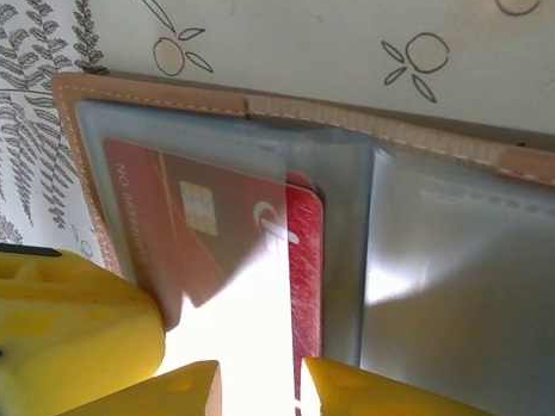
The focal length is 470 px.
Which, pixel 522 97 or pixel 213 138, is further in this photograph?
pixel 213 138

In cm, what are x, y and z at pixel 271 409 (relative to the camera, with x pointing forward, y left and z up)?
(11.4, 0.2, -4.9)

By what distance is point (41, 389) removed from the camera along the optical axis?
87 mm

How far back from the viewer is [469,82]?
0.06 m

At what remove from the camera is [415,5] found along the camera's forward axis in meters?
0.06

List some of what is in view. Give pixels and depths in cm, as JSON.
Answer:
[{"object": "holder", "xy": [432, 138], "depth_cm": 6.7}, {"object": "credit card", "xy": [187, 228], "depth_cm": 9.7}]

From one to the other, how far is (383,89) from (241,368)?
74 mm

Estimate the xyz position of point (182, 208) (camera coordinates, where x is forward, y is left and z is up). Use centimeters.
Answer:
(9.5, 2.0, 0.0)

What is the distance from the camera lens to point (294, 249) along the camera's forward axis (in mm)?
82

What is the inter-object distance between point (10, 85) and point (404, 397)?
0.14 m

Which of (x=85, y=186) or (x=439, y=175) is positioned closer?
(x=439, y=175)

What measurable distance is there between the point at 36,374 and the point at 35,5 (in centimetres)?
8.7

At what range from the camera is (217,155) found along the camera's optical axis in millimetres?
83

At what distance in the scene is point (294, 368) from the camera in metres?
0.10

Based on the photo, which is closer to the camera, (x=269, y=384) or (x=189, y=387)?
(x=189, y=387)

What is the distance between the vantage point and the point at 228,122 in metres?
0.08

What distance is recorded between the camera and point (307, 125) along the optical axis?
78 mm
